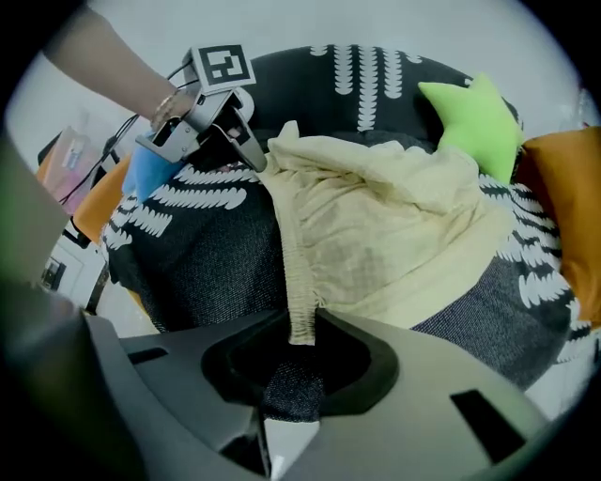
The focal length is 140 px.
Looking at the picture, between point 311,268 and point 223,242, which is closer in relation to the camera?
point 311,268

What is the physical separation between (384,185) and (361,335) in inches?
5.23

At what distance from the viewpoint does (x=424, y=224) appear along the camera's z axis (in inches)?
4.76

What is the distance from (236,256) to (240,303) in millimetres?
48

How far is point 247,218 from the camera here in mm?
170

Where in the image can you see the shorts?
(394, 224)

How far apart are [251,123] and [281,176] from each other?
1.242 ft

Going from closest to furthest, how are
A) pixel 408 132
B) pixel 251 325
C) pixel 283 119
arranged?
1. pixel 251 325
2. pixel 408 132
3. pixel 283 119

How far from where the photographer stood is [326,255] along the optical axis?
119 millimetres

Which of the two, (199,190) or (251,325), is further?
(199,190)

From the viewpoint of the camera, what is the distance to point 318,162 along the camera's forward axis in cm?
15.2

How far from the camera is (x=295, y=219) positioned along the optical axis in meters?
0.14

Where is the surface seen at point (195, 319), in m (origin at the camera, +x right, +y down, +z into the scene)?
(-0.107, 0.080, 0.112)

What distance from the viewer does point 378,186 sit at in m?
0.13

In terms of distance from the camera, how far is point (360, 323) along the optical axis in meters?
0.07

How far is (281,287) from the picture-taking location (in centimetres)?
12.0

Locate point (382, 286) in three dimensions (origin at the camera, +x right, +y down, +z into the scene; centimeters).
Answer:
(6.5, 3.7, 10.3)

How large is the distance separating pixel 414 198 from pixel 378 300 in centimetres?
11.1
